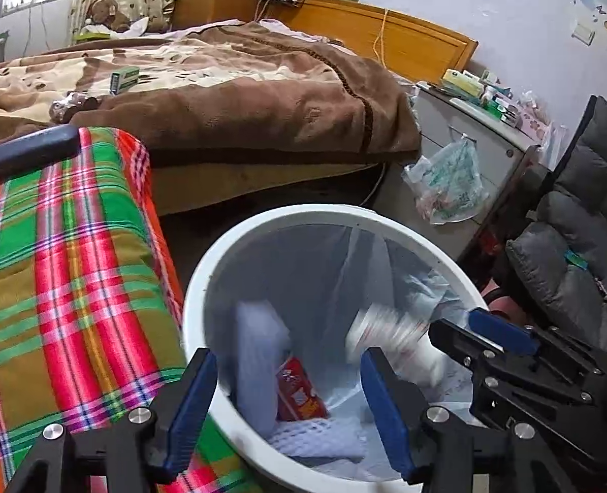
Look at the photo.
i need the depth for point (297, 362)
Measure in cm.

26.9 cm

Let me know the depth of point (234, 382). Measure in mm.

216 mm

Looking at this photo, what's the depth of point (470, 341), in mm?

151 mm

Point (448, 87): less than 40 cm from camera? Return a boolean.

false

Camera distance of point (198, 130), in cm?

56.5 cm

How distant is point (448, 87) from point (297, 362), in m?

1.015 m

